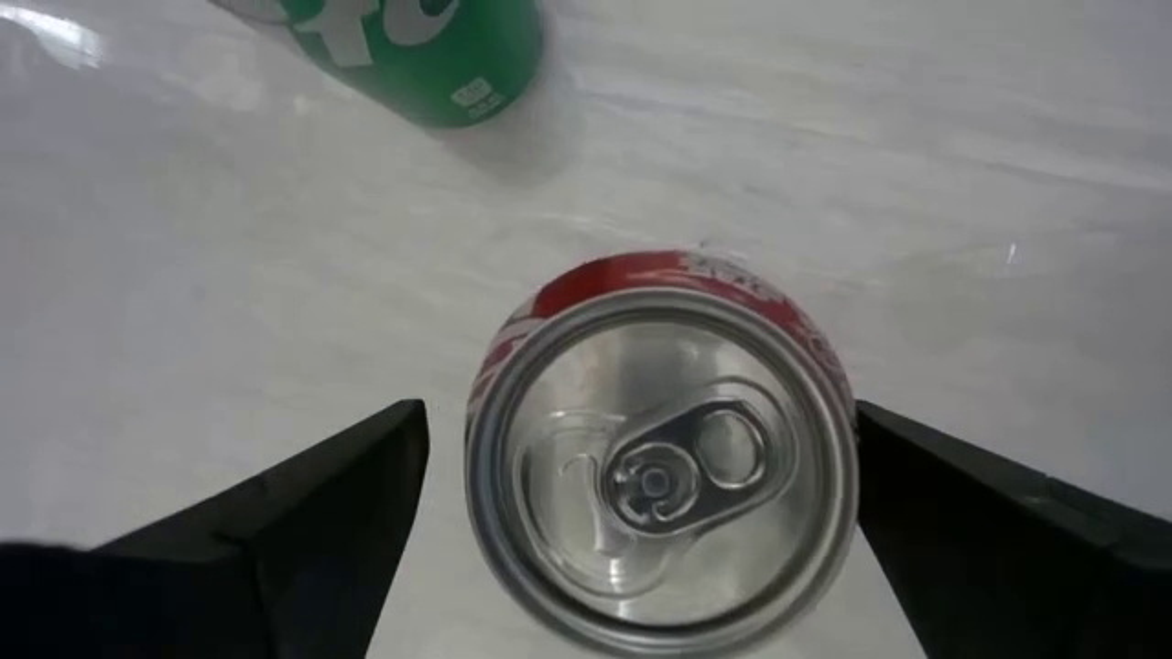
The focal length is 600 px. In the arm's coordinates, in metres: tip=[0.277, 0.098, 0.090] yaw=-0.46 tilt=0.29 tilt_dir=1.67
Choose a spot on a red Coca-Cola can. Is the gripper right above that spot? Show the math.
Red Coca-Cola can: pixel (661, 471)
Spot straight below the gripper: (641, 433)
Offset right in the image ~ 0.004 m
Offset up in the image ~ 0.000 m
Image right, in the arm's axes = (cos(yaw), sin(yaw)) = (cos(-0.46), sin(-0.46)) = (0.896, -0.444)
Image up, in the arm's axes = (-sin(yaw), cos(yaw)) = (0.444, 0.896)
Move = offset right * image right + offset up * image up = 0.004 * (0.896, -0.444) + 0.000 * (0.444, 0.896) = (0.004, -0.002) m
Target = tip + move = (0.277, 0.098) + (0.004, -0.002) = (0.281, 0.096) m
Length of the move = sqrt(0.004**2 + (-0.002)**2) = 0.004 m
Lined up (within 0.02 m)? 0.004 < 0.02, so yes
